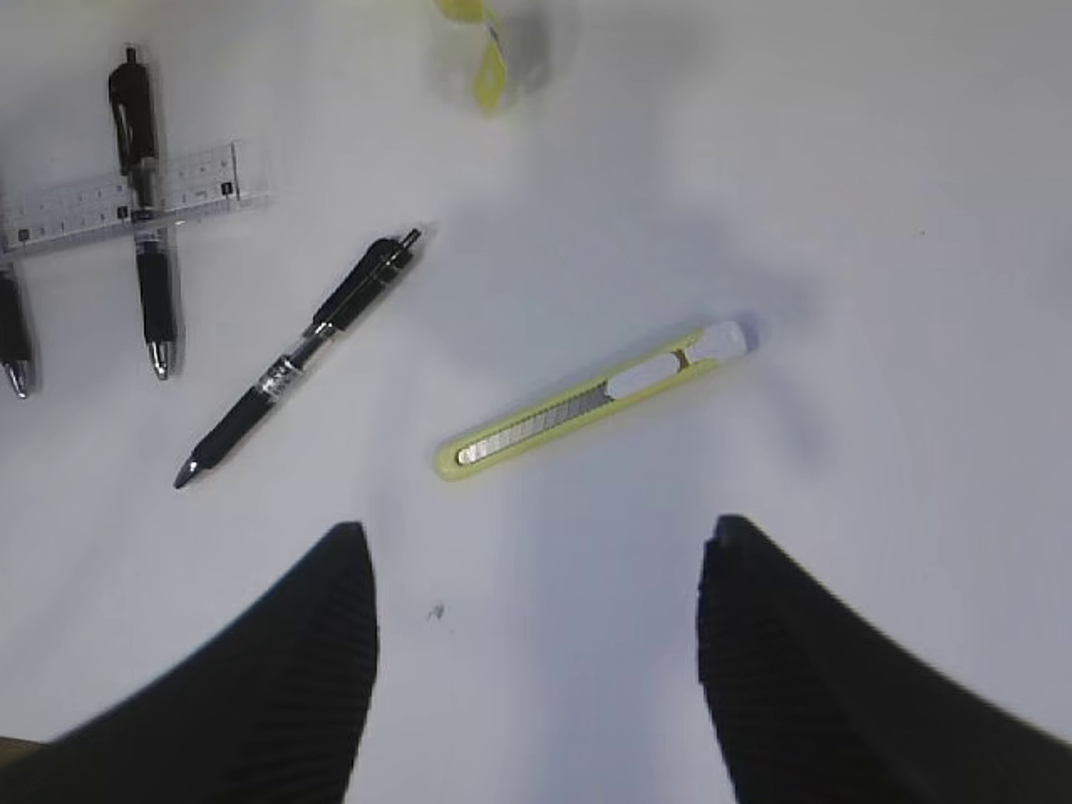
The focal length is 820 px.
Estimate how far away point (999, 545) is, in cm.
28.0
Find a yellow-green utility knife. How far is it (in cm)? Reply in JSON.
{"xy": [716, 344], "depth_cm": 29.5}
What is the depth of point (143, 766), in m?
0.064
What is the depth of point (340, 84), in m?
0.349
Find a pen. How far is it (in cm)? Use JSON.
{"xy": [386, 258], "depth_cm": 32.8}
